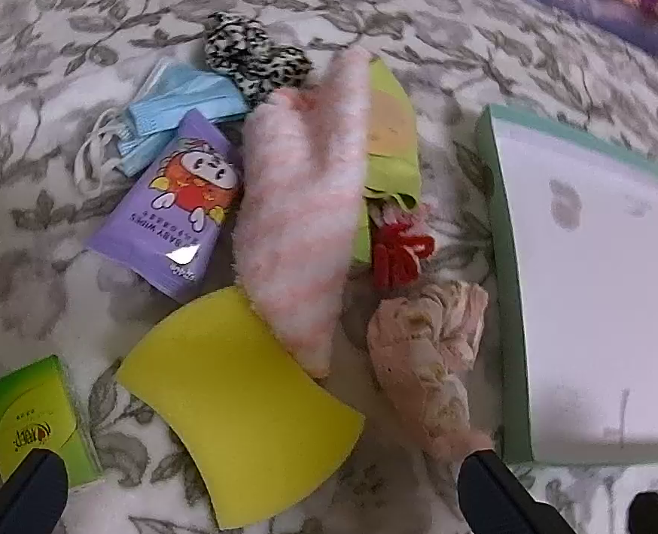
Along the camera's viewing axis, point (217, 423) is 179 mm out.
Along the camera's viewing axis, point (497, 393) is 238 mm out.
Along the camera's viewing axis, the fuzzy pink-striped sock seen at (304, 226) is 205 mm out.
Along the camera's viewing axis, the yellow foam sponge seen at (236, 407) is 183 mm out.
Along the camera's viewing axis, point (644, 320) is 276 mm out.
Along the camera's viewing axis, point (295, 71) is 286 mm out.
